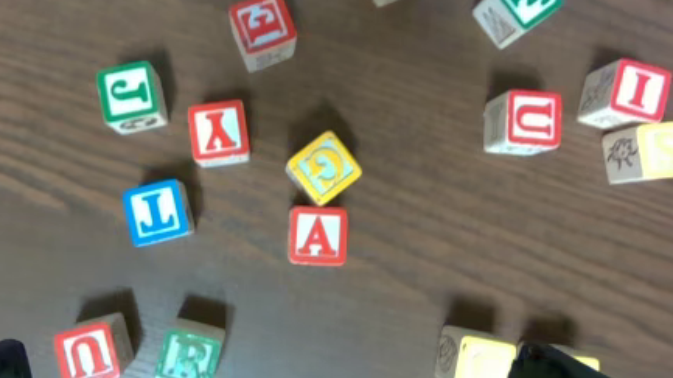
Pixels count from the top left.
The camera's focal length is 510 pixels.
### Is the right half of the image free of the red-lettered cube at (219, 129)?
Yes

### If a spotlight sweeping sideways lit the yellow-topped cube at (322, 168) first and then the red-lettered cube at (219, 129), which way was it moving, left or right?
Left

